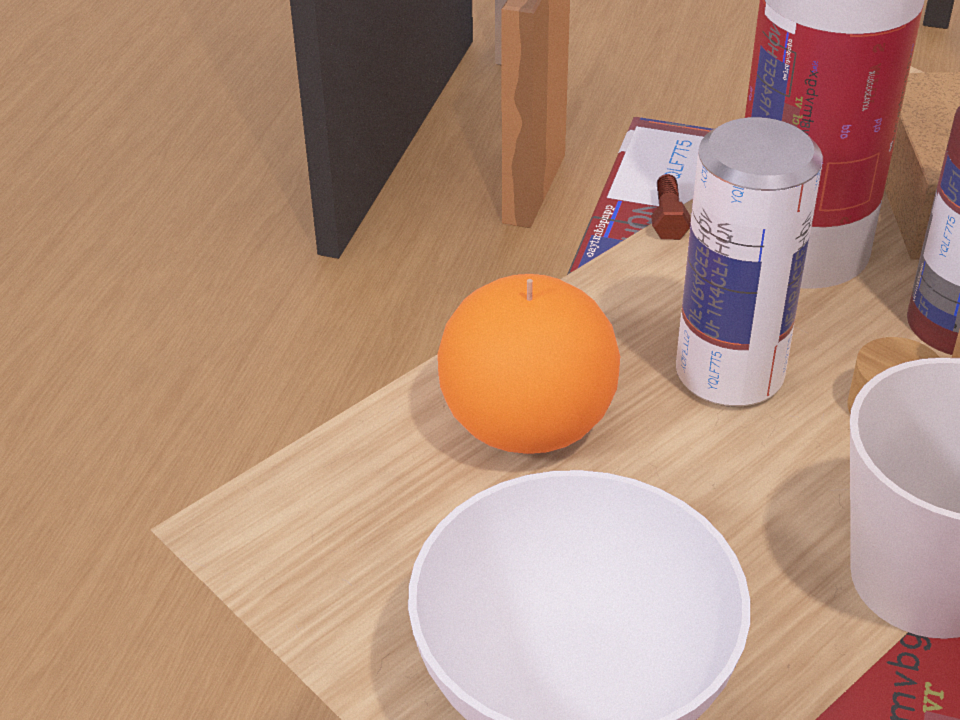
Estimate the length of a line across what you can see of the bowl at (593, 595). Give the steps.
Real span ≈ 12.8 cm
Endpoints: (409, 595), (748, 595)
Span in the image = 748 - 409 = 339 px
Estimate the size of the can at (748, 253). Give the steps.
Real span ≈ 13.9 cm
Endpoints: (732, 406), (764, 118)
Span in the image = sqrt((764 - 732)^2 + (406 - 118)^2) = 290 px
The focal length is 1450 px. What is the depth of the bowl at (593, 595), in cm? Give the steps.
Depth = focal length * real span / span in the image = 1450 * 12.8 / 339 = 54.7 cm
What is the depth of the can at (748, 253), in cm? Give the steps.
Depth = focal length * real span / span in the image = 1450 * 13.9 / 290 = 69.5 cm
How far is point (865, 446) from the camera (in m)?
0.59
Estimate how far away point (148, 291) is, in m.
2.17
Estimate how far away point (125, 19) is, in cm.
278.5
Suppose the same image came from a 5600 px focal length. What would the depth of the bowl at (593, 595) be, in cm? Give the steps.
Depth = focal length * real span / span in the image = 5600 * 12.8 / 339 = 211.4 cm
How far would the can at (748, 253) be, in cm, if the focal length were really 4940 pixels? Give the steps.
Depth = focal length * real span / span in the image = 4940 * 13.9 / 290 = 236.8 cm
